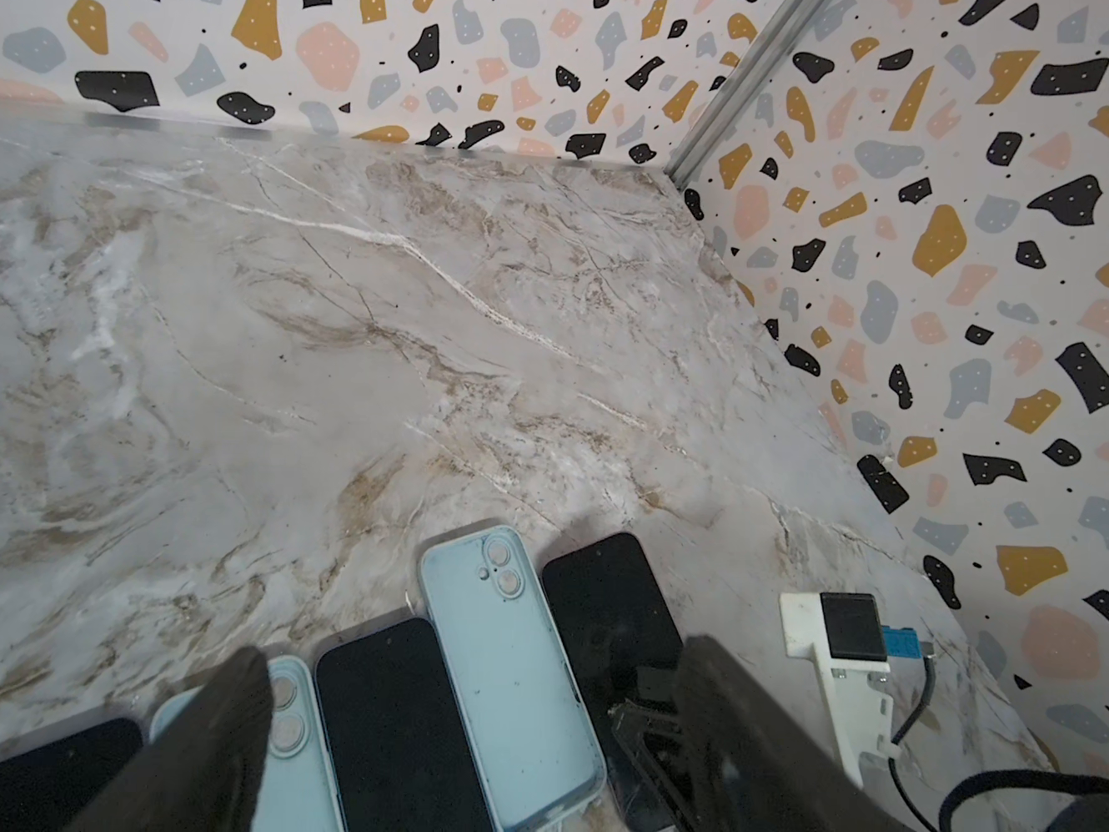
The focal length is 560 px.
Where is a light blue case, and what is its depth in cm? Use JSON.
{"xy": [506, 663], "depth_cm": 34.3}
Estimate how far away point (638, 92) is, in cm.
66.9
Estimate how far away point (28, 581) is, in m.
0.280
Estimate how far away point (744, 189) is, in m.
0.727
